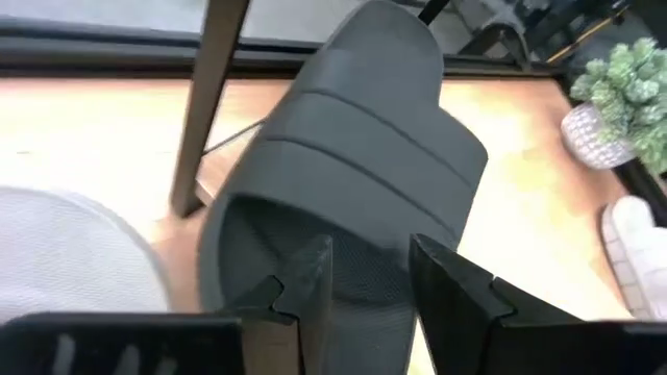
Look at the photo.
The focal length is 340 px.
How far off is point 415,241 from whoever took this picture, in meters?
approx. 0.098 meters

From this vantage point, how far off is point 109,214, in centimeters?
approx. 15.3 centimeters

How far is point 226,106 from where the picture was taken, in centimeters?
approx. 21.9 centimeters

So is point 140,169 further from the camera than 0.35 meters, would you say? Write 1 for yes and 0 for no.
0

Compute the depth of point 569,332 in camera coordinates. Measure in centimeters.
approx. 4.0 centimeters

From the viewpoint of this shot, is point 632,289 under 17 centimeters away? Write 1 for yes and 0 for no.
0

